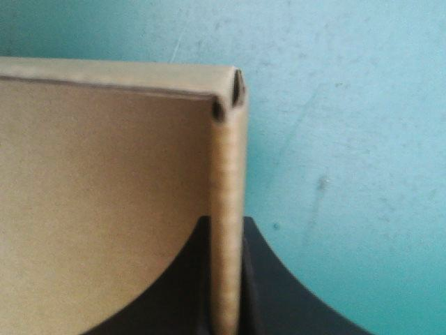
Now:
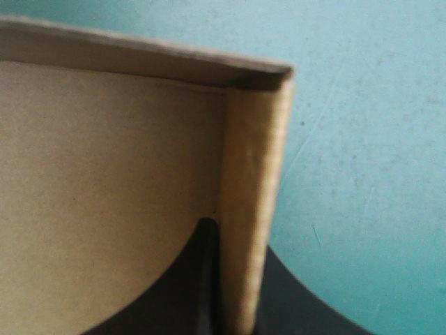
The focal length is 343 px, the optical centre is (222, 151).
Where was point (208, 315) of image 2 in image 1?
on the gripper
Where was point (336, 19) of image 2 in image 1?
out of view
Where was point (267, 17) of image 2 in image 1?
out of view
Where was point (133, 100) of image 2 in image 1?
out of view
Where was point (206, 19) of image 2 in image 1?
out of view
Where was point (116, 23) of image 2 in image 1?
out of view
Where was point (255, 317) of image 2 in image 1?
on the gripper
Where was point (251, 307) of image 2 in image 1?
on the gripper
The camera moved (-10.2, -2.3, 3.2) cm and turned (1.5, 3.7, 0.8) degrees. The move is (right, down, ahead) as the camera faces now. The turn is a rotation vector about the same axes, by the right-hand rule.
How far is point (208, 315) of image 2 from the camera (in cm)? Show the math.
In image 1: it moves with the camera, so can't triangulate
Depth ≈ 6.7 cm
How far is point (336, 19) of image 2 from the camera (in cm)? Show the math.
In image 1: out of view, so can't triangulate
Depth ≈ 15.4 cm
